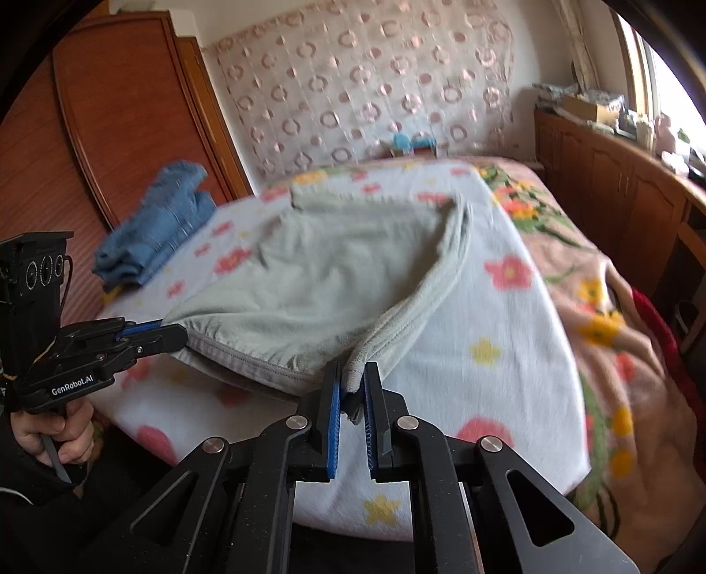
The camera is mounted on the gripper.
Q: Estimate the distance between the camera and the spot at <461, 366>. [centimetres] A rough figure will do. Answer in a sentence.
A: I'd estimate 16 centimeters.
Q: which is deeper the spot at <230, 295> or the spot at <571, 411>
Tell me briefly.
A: The spot at <230, 295>, by depth.
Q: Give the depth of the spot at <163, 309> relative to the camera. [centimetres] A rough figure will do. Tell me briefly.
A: Close to 30 centimeters.
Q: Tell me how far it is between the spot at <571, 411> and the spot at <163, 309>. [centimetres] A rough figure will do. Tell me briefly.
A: Straight line: 42 centimeters.
